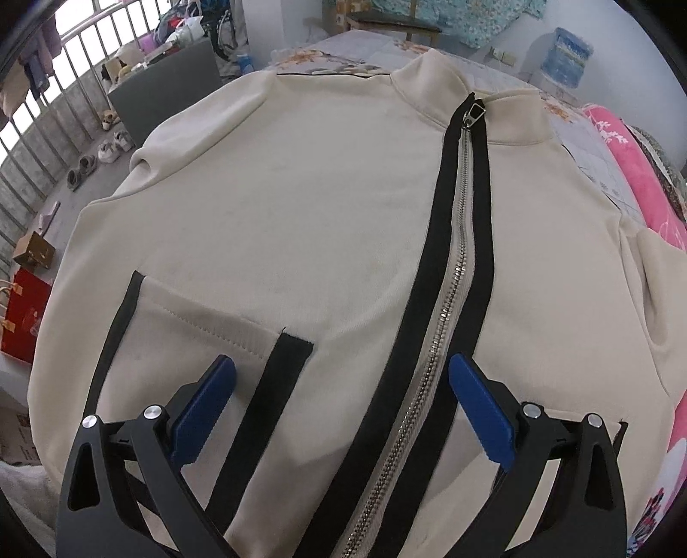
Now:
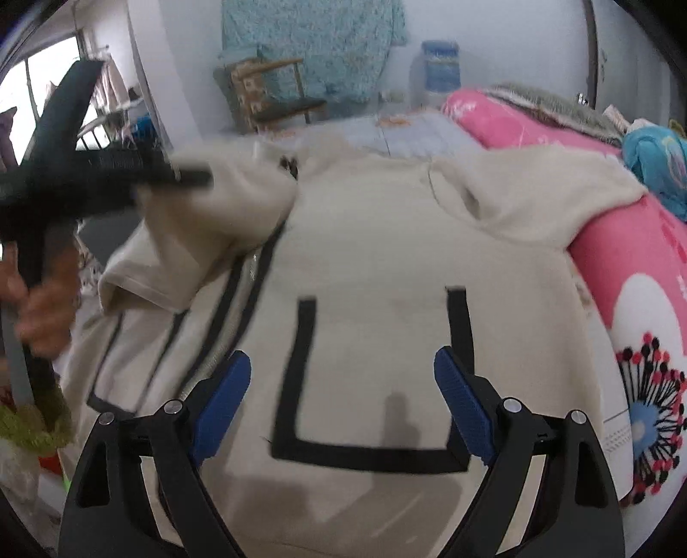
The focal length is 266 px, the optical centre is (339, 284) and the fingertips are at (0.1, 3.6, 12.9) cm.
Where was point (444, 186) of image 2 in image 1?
[631, 260]
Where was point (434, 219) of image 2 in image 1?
[631, 313]
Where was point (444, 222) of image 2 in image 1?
[635, 324]
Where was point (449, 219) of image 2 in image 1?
[638, 321]
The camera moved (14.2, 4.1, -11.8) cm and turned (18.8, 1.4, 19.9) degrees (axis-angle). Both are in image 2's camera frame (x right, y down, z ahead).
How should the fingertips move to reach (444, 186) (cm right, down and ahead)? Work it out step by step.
Match in image 1: (631, 260)
Lens distortion: too large to triangulate
Depth ≈ 26.9 cm
Right of the camera ≈ 11.8 cm
Down from the camera ≈ -11.0 cm
From the fingertips = (right, down, depth) - fingertips = (11.8, -11.0, 26.9) - (0.1, 3.6, 12.9) = (11.7, -14.6, 14.0) cm
Would the fingertips close on that exact spot? no
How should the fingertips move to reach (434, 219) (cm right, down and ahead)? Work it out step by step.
Match in image 1: (631, 313)
Lens distortion: too large to triangulate
Depth ≈ 23.2 cm
Right of the camera ≈ 8.9 cm
Down from the camera ≈ -6.1 cm
From the fingertips = (right, down, depth) - fingertips = (8.9, -6.1, 23.2) - (0.1, 3.6, 12.9) = (8.8, -9.7, 10.3) cm
Would the fingertips close on that exact spot? no
